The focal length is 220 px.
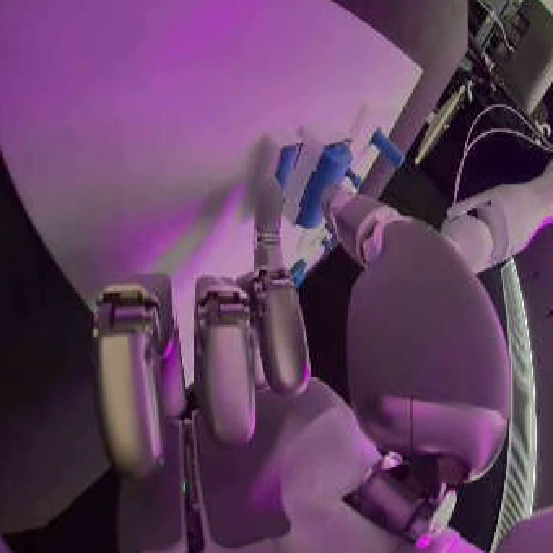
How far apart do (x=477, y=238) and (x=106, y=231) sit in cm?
44.4

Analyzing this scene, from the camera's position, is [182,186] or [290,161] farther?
[290,161]

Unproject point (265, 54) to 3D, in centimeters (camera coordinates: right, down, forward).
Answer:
(-0.7, -7.7, 7.6)

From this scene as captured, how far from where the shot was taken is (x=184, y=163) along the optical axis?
8.7cm

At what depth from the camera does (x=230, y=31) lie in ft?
0.195

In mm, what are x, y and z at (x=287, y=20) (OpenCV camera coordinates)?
(2, -88, 68)

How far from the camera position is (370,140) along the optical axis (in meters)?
0.224

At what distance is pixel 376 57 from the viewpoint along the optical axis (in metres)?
0.126

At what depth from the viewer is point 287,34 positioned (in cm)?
7.4

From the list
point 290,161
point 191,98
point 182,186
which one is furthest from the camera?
point 290,161

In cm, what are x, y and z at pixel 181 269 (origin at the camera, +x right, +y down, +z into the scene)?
(-6.1, -0.3, 13.4)

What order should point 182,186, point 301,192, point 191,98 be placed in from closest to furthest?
point 191,98, point 182,186, point 301,192

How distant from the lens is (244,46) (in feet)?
0.222

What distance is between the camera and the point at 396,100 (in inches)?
8.16

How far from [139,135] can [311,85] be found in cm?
9.6

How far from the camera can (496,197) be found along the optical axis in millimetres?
252

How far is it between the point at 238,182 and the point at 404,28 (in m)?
0.184

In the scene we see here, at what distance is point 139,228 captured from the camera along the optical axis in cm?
9.0

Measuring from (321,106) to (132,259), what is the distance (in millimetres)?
136

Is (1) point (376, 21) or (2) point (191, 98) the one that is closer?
(2) point (191, 98)

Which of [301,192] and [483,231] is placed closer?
[301,192]

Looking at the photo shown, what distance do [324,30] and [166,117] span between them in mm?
87

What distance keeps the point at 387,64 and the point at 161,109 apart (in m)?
0.192
